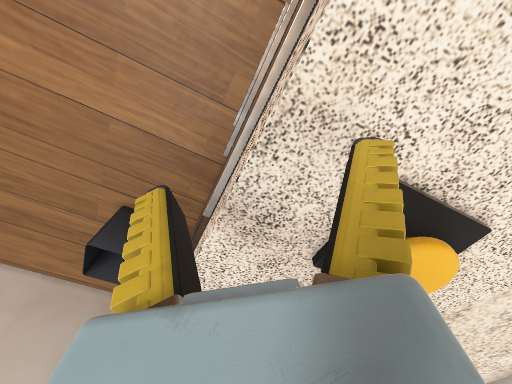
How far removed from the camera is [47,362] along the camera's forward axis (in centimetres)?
139.0

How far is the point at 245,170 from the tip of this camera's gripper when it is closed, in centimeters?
4.2

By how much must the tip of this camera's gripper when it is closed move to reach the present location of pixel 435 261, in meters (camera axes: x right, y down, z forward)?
(0.136, 0.059, 0.037)

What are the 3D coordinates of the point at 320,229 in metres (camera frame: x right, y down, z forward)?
(0.059, 0.035, 0.212)

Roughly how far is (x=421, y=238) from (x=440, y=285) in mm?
55

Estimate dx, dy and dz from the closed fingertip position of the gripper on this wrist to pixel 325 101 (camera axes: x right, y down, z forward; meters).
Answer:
(0.043, -0.054, 0.010)

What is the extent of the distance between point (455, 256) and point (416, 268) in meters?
0.028

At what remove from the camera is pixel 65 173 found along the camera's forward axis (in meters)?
1.230

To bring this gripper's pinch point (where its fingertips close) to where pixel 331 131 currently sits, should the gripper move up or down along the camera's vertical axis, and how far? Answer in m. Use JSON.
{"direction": "up", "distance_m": 0.037}

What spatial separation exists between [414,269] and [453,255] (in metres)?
0.028

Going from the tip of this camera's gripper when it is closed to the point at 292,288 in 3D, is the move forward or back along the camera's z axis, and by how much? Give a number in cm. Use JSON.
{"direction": "back", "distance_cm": 9.0}

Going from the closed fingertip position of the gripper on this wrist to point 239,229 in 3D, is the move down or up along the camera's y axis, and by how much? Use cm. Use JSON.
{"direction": "down", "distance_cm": 4.0}

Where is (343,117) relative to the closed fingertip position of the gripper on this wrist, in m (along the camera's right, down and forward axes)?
(0.057, -0.045, 0.015)

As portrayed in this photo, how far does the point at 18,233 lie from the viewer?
1.485 m

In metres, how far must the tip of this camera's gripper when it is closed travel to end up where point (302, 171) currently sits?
0.053

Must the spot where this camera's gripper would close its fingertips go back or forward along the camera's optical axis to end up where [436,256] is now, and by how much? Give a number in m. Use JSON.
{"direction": "forward", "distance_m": 0.034}

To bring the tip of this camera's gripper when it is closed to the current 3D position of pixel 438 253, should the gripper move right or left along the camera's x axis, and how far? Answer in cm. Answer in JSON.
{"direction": "right", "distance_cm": 13.4}

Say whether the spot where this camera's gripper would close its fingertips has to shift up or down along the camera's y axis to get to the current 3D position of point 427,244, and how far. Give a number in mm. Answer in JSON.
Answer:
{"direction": "down", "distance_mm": 44}

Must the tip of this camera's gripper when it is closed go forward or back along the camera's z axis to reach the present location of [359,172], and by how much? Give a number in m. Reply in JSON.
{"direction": "back", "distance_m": 0.044}

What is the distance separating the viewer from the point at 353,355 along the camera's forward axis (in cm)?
3.7
